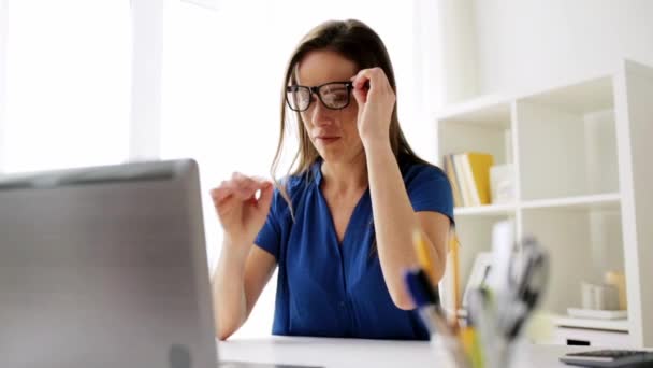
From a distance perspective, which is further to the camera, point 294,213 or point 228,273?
point 294,213

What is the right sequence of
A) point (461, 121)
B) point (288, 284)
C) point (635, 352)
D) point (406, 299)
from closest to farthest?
point (635, 352), point (406, 299), point (288, 284), point (461, 121)

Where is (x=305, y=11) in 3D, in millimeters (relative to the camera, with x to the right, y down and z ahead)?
(-110, -903, 3230)

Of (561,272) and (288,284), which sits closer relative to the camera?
(288,284)

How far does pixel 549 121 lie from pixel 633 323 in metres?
0.92

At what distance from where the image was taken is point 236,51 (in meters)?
3.00

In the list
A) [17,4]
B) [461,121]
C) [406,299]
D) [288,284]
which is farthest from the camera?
[461,121]

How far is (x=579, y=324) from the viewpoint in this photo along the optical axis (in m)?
2.25

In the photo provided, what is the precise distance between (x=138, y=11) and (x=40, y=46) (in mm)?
456

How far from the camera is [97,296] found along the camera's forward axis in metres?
0.63

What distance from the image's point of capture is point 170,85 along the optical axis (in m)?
2.77

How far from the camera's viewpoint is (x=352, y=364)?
0.92 meters

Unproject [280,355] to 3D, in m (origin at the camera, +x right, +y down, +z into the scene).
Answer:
(-0.08, 0.29, 1.03)

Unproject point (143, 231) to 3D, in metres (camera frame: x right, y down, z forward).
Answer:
(-0.17, 0.05, 0.58)

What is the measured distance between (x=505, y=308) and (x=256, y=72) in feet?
8.98

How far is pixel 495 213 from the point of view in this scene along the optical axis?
2.81 metres

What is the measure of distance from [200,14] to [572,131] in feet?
5.86

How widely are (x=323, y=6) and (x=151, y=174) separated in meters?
2.89

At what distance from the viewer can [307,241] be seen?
4.97 ft

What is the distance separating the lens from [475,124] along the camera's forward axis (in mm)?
2963

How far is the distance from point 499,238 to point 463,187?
7.91ft

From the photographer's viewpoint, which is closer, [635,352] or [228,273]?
[635,352]

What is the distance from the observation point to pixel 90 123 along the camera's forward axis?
2539 mm
